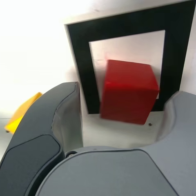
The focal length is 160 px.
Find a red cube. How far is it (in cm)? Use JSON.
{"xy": [129, 91], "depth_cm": 12.0}
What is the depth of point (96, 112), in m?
0.194
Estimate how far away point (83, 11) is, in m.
0.127
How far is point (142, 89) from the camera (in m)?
0.117
